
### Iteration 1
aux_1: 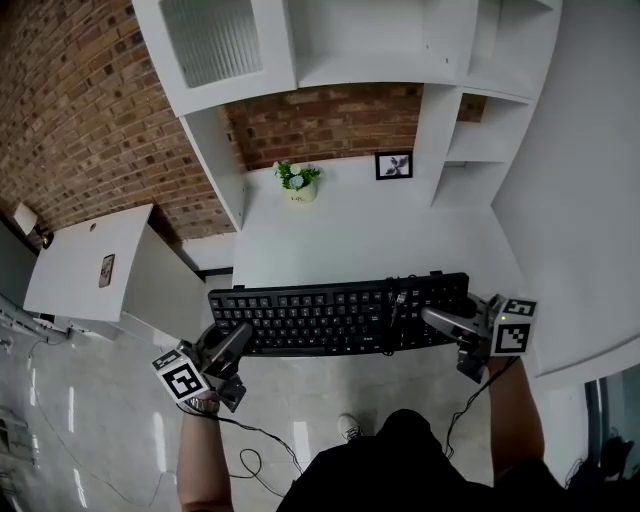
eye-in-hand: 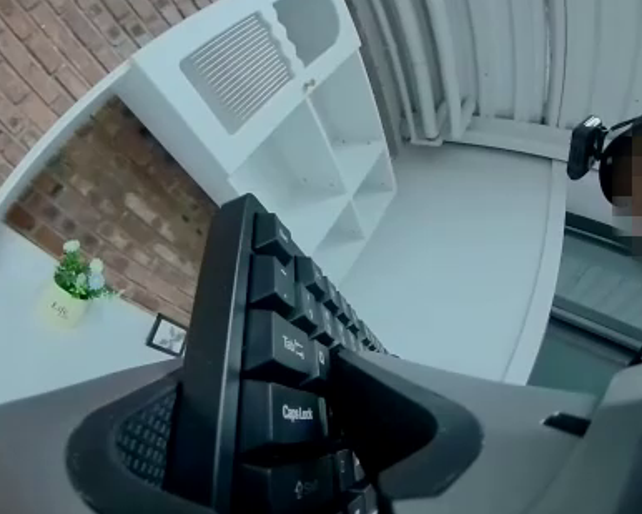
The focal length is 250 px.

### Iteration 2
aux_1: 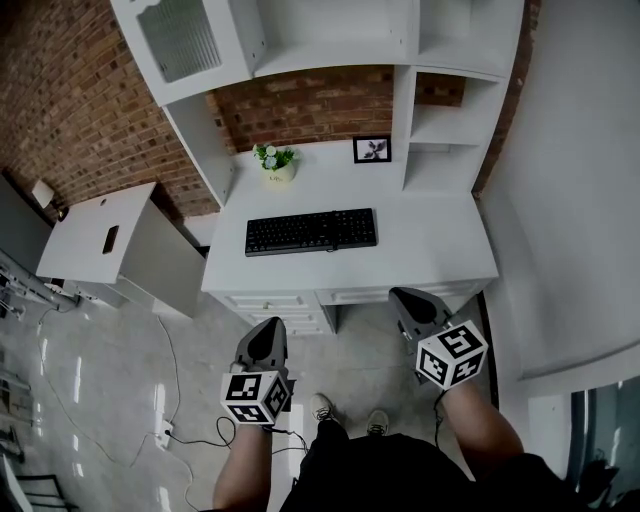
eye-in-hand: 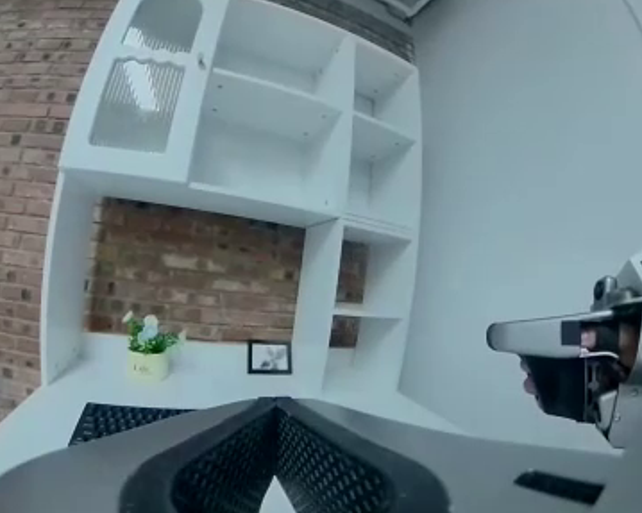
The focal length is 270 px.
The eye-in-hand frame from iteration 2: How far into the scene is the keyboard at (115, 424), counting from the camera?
About 33.3 centimeters
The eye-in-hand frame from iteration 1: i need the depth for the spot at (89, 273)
About 39.5 centimeters
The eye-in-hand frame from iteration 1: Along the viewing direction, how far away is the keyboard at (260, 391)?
About 7.9 centimeters
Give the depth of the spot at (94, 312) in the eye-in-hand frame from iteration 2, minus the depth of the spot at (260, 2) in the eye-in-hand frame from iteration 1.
29.6 centimeters
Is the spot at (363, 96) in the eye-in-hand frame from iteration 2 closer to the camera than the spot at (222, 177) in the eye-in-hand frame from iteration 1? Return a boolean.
False
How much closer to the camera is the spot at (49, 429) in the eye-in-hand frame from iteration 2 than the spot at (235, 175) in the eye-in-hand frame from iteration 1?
49.2 centimeters
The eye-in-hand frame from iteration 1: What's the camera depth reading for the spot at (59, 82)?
About 31.8 centimeters
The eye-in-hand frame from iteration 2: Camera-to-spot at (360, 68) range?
About 90.9 centimeters
